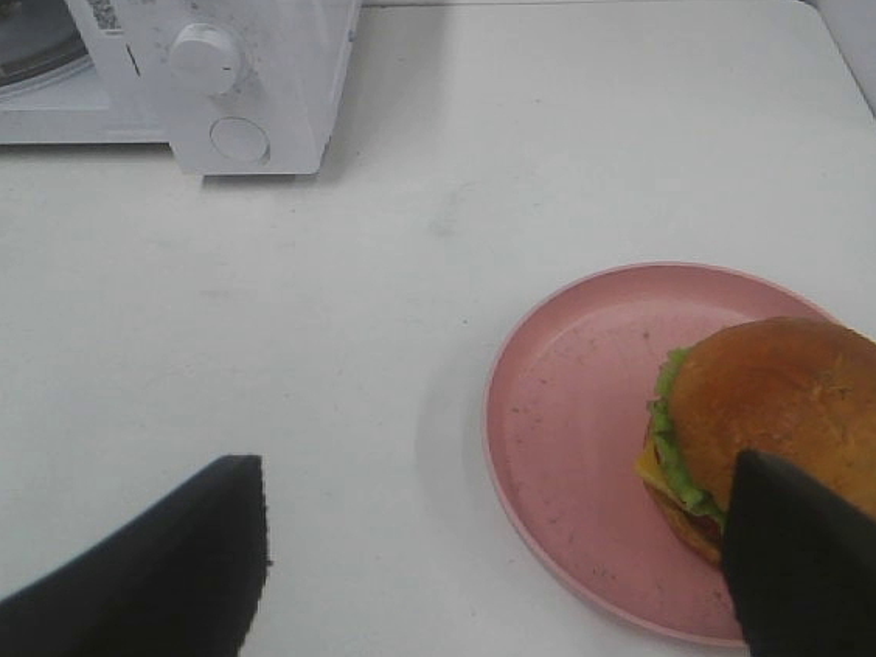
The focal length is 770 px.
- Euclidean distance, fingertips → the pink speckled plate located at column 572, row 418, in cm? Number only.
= 28.6
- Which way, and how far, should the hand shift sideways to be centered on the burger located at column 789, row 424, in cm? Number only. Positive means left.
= -11.7
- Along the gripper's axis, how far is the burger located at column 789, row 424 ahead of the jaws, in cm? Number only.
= 16.1
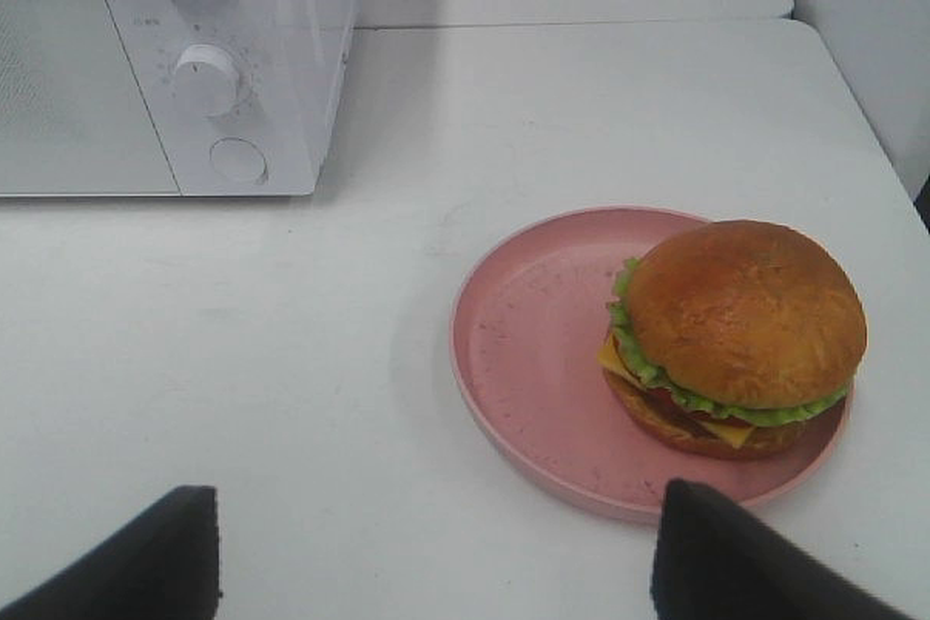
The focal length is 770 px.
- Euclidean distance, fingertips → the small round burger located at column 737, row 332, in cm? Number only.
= 24.9
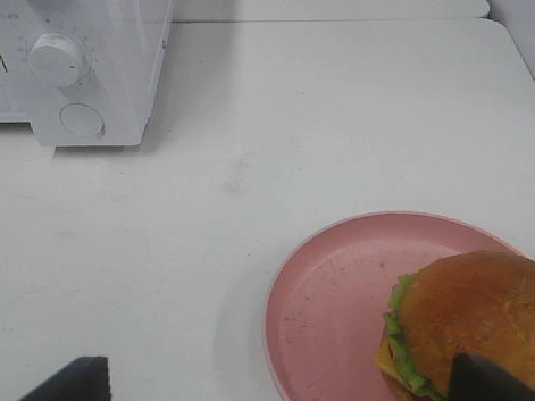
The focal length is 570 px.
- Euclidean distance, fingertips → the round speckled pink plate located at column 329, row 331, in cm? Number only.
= 28.1
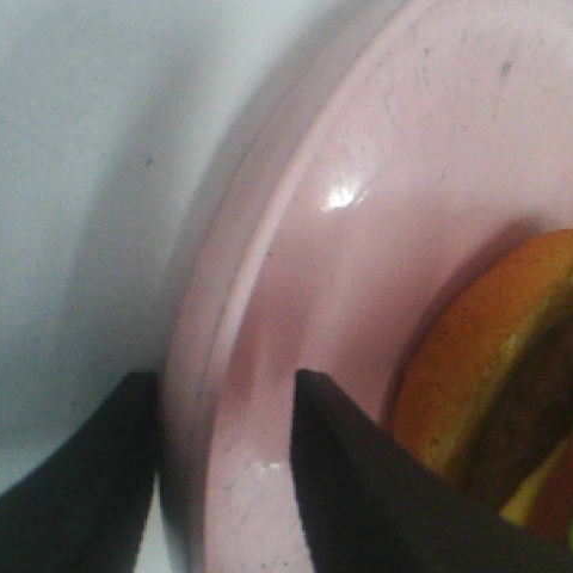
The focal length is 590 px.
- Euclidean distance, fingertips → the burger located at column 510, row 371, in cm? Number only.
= 6.8
